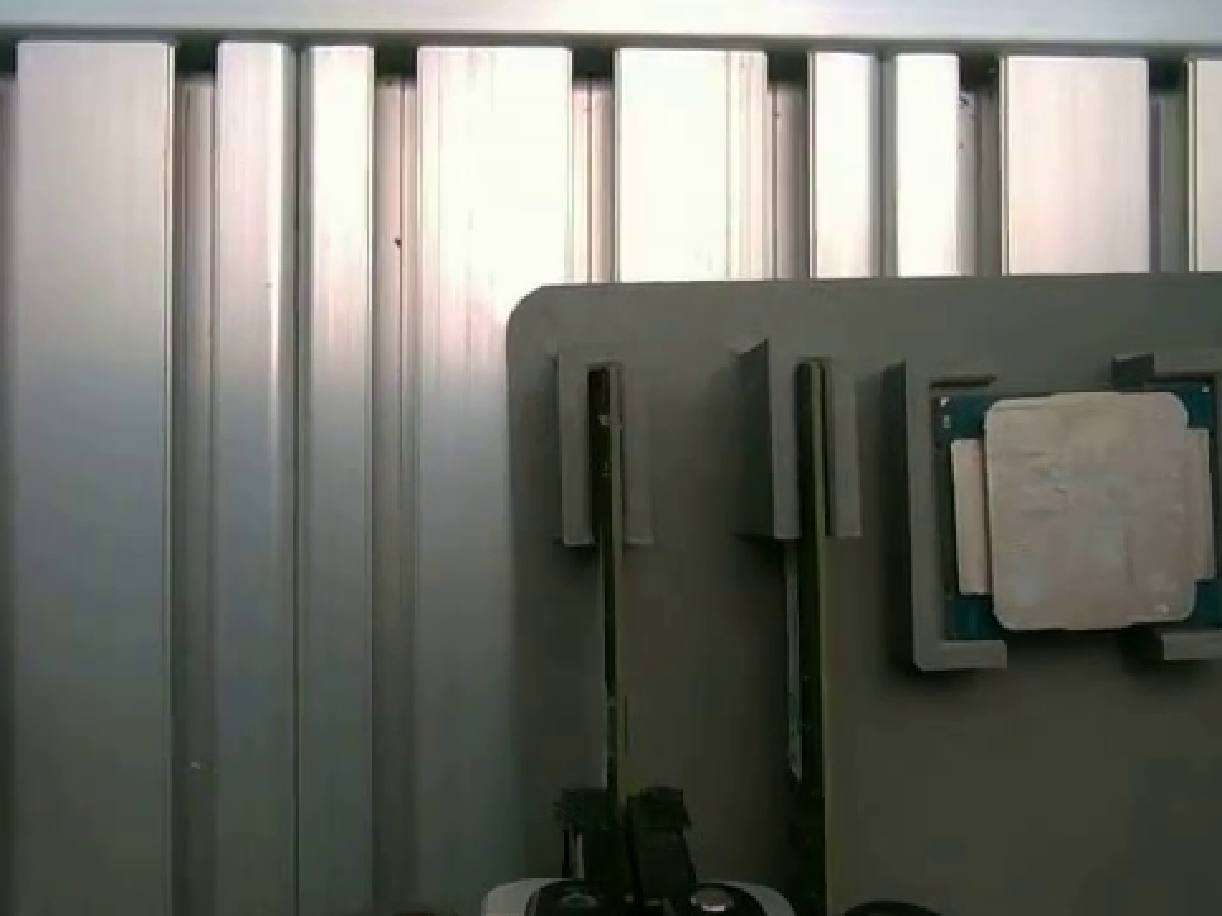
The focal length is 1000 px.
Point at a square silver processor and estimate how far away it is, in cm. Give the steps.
Position in the image: (1086, 535)
Opposite edges: (958, 515), (1211, 507)
Span in pixels = √((1211 - 958)² + (515 - 507)²) = 253 px
Real span ≈ 4.8 cm
Depth = focal length · real span / span in pixels = 1000 · 4.8 / 253 = 19.0 cm
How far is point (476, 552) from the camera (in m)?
0.198
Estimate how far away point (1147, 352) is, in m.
0.197
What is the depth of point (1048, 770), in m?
0.195
